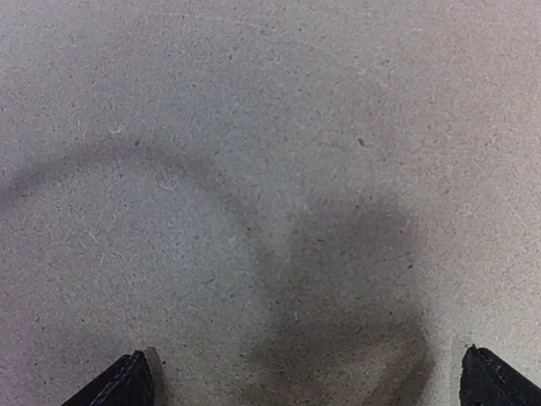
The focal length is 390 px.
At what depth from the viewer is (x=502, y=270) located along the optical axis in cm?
10.9

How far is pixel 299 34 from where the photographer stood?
0.118m

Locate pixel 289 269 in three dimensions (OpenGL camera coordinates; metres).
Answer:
(0.005, -0.019, -0.109)

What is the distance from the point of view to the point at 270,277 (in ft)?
0.356

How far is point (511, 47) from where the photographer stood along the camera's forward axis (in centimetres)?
12.0

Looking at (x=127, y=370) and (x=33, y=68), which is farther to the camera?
(x=33, y=68)

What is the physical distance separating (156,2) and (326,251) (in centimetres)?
10.1

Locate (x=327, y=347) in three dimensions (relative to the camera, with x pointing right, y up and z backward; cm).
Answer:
(1.6, -4.2, -10.6)

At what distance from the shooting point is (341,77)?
11.7cm

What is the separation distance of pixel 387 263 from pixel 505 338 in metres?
0.050

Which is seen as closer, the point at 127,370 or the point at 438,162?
the point at 127,370

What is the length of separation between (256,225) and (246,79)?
1.77 inches

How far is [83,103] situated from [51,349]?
79 millimetres

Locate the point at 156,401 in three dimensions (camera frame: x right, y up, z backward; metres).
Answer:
(-0.035, -0.059, -0.103)

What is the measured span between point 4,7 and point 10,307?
11.7 centimetres

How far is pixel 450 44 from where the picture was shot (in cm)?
11.9

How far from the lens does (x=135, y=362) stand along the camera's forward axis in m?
0.092

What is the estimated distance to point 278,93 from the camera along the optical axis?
0.379 feet

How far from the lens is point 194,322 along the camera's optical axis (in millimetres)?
107

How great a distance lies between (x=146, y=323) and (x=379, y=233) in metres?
0.073
